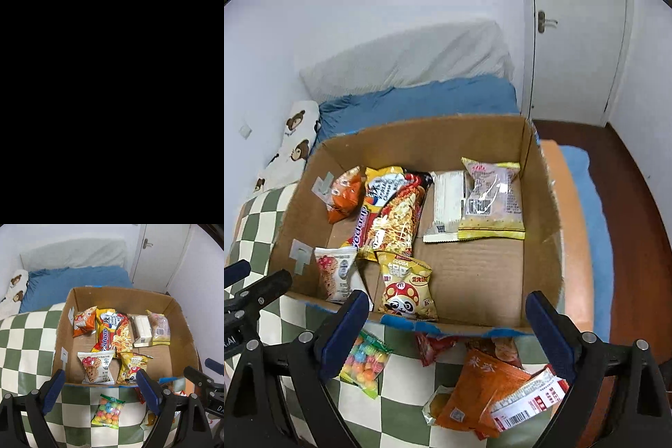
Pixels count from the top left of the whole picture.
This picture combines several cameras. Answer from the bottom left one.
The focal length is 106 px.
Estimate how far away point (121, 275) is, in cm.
109.1
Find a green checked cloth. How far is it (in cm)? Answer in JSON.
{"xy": [18, 348], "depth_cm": 27.3}
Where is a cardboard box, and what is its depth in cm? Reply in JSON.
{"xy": [183, 334], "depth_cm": 23.7}
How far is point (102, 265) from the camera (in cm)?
121.9
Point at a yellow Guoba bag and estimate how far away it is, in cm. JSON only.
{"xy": [132, 367], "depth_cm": 24.7}
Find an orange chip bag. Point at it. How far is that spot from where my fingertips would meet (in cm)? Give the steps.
Where the fingertips would meet: at (100, 369), depth ≈ 13.1 cm
Orange chip bag: at (83, 324), depth ≈ 26.7 cm
Forward = object depth - fingertip depth = 26.7 - 13.1 = 13.6 cm
Right of the fingertips ≈ -4.4 cm
Down from the fingertips ≈ -8.0 cm
Straight-line distance = √(forward² + right² + down²) = √(13.6² + (-4.4)² + (-8.0)²) = 16.4 cm
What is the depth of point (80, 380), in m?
0.260
